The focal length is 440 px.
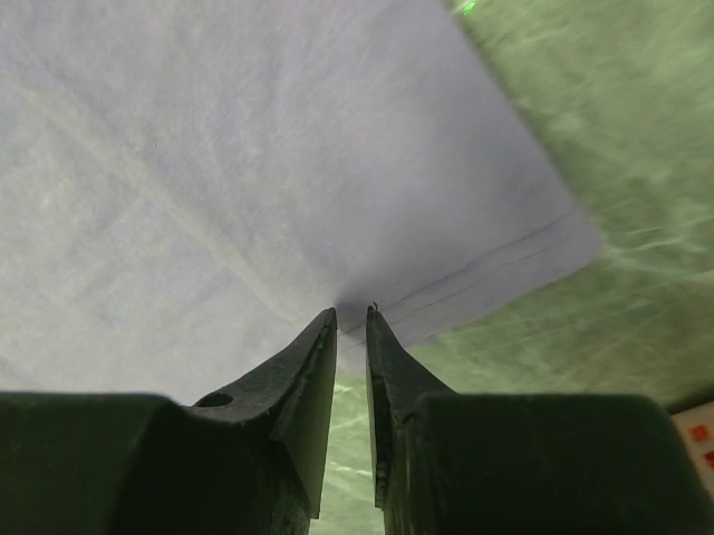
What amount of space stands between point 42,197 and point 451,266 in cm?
14.5

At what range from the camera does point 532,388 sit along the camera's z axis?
0.648 feet

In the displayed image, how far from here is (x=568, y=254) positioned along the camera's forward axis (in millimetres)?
153

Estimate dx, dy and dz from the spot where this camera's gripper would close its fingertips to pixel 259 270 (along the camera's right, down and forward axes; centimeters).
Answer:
(-3.5, -1.7, 1.5)

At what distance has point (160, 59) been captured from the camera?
121 millimetres

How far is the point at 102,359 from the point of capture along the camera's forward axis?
199 millimetres

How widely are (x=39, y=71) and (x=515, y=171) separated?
0.471 ft

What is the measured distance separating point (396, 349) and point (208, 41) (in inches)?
3.79

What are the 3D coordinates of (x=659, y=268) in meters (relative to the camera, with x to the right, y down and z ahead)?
(0.105, 0.001, 0.155)

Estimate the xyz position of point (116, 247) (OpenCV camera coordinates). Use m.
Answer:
(-0.092, -0.006, 0.161)

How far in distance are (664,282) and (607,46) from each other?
0.090m

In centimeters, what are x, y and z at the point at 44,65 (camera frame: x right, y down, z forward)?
(-9.2, -5.7, 12.4)

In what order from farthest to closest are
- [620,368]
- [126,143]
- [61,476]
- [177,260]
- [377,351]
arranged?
1. [620,368]
2. [177,260]
3. [126,143]
4. [377,351]
5. [61,476]

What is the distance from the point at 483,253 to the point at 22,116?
15.4cm

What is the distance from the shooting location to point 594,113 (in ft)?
0.408

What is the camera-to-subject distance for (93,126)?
134 mm

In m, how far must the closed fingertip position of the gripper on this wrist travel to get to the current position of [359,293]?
0.021

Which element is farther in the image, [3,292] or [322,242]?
[3,292]

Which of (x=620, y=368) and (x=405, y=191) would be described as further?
(x=620, y=368)

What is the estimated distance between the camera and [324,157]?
0.137m

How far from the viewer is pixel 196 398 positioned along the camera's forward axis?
21.4 cm

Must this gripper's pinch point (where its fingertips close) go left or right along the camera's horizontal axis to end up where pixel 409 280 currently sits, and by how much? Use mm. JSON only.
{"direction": "right", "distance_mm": 22}

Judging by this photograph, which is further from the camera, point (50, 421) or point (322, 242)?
point (322, 242)

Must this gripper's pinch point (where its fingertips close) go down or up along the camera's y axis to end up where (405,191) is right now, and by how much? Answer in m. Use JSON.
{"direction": "up", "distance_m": 0.042}

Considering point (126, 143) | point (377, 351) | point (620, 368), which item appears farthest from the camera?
point (620, 368)

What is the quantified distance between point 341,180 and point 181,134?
51 millimetres

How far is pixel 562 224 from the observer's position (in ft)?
0.481
